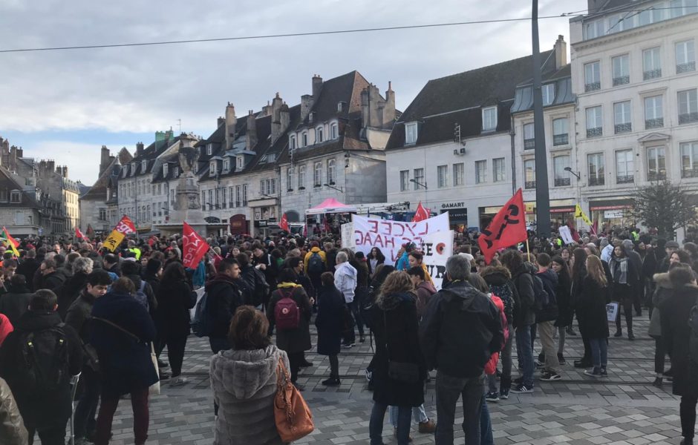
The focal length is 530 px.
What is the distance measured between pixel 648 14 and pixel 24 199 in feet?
219

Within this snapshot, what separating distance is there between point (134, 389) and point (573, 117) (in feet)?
106

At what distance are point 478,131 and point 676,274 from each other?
99.9ft

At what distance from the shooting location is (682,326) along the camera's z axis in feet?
18.2

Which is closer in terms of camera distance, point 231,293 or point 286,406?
point 286,406

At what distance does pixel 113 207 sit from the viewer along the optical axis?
236 feet

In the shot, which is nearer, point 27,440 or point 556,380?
point 27,440

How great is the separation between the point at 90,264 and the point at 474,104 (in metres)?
32.5

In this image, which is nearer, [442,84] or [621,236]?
[621,236]

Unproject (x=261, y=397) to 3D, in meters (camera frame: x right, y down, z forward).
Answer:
(-0.61, 1.22, 3.71)

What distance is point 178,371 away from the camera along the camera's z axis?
25.6ft

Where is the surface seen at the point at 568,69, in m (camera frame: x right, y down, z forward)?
(13.70, -9.58, 33.34)

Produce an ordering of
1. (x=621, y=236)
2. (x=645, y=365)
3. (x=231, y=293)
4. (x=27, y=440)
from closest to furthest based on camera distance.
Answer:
(x=27, y=440), (x=231, y=293), (x=645, y=365), (x=621, y=236)

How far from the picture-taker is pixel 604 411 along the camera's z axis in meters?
6.24

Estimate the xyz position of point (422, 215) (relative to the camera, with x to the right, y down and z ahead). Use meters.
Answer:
(2.18, -0.21, 15.74)

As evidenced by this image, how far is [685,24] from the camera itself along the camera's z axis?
93.2ft

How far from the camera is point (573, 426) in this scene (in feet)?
19.0

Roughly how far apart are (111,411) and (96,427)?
7.3 inches

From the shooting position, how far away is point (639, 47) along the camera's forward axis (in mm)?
30062

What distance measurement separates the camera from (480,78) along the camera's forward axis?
37750 millimetres

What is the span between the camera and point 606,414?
6109mm

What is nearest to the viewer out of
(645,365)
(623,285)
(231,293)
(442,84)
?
(231,293)

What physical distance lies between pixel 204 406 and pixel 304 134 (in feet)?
129
